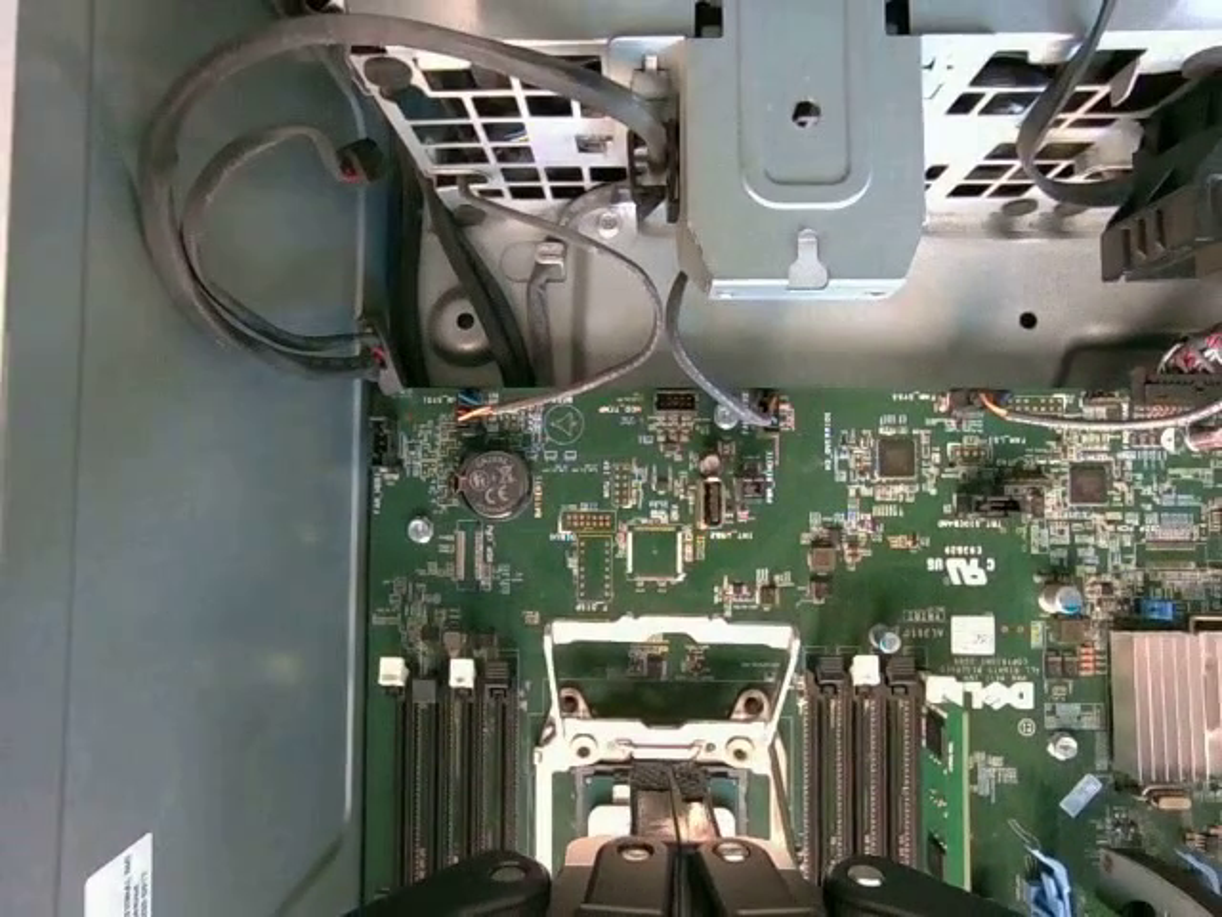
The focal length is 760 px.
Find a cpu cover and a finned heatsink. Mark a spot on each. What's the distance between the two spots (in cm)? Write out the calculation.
Cpu cover: pixel (669, 635), depth ≈ 22.9 cm
Finned heatsink: pixel (1165, 707), depth ≈ 21.3 cm
Difference across the image ≈ 14.2 cm
Depth difference = 22.9 − 21.3 = 1.6 cm
Total distance = √(difference across the image² + depth difference²) = √(14.2² + 1.6²) = 14.3 cm
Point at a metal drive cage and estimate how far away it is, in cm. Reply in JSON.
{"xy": [802, 155], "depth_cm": 15.3}
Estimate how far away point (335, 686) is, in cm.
21.6
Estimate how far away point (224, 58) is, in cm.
12.8
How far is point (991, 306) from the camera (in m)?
0.245
